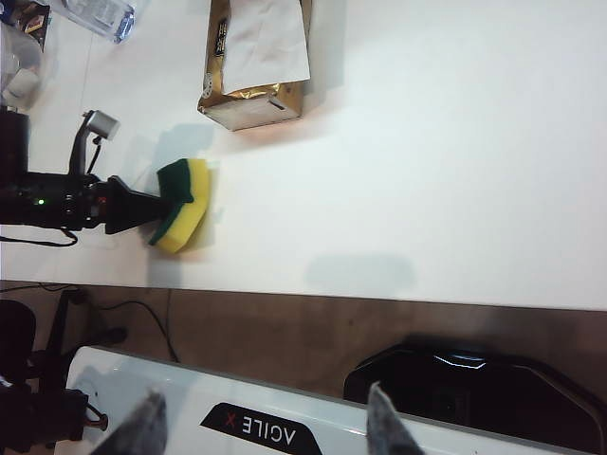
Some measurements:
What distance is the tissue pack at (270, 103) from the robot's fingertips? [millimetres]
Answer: Around 350 millimetres, I'd say.
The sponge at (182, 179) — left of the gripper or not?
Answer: Yes
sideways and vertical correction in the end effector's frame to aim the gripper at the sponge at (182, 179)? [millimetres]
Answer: The alignment correction needed for the sponge at (182, 179) in gripper coordinates is 144 millimetres to the left and 131 millimetres down.
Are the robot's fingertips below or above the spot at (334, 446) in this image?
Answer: The robot's fingertips appear above the spot at (334, 446) in the image.
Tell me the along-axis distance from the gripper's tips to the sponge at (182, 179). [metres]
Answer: 0.384 metres.
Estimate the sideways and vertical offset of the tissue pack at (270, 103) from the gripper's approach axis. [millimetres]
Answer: It's 35 millimetres to the left and 33 millimetres down in the gripper's frame.
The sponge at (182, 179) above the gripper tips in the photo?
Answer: Yes.
